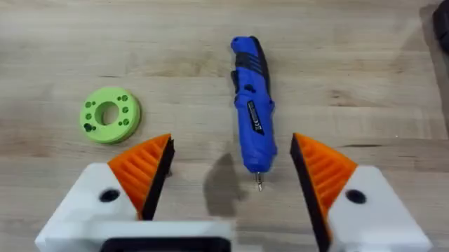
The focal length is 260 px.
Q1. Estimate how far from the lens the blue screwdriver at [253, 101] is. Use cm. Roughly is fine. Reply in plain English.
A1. In this image, the depth of the blue screwdriver at [253, 101] is roughly 35 cm.

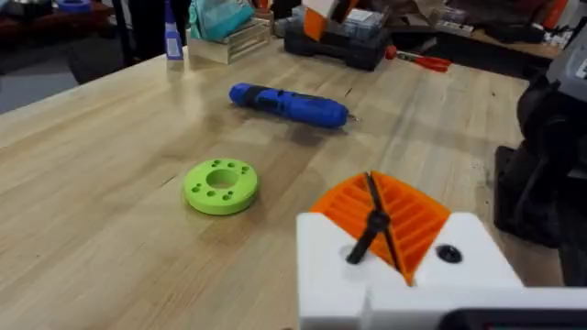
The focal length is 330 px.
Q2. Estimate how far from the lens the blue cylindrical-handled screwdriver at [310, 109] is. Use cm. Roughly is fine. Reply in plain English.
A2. In this image, the depth of the blue cylindrical-handled screwdriver at [310, 109] is roughly 54 cm.

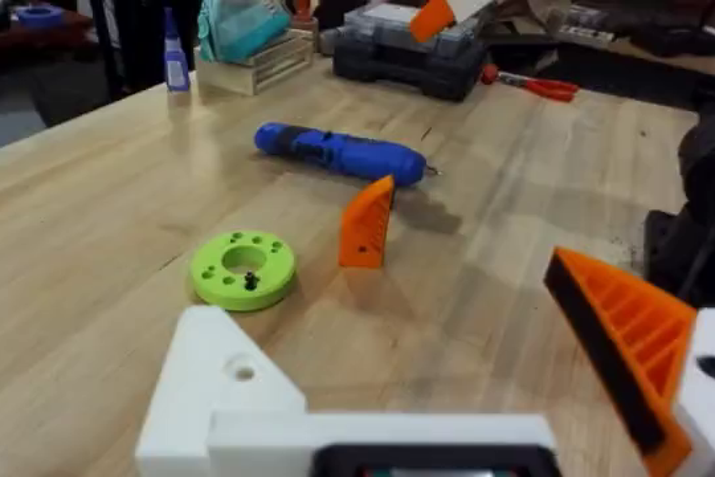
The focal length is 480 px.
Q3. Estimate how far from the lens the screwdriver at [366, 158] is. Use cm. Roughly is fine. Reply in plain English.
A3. In this image, the depth of the screwdriver at [366, 158] is roughly 54 cm.

